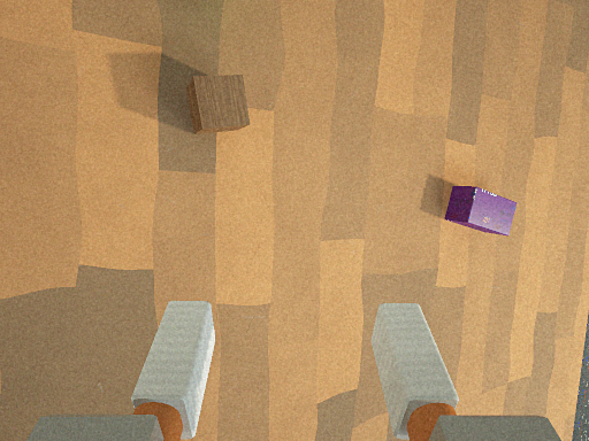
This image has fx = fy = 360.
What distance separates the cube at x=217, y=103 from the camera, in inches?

10.2 inches

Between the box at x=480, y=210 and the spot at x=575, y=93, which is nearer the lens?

the box at x=480, y=210

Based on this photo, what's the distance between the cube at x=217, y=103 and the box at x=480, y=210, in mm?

301 millimeters

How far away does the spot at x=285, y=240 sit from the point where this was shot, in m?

0.333 meters

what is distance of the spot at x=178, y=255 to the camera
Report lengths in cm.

29.4 centimeters

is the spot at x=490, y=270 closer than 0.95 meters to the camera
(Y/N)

Y

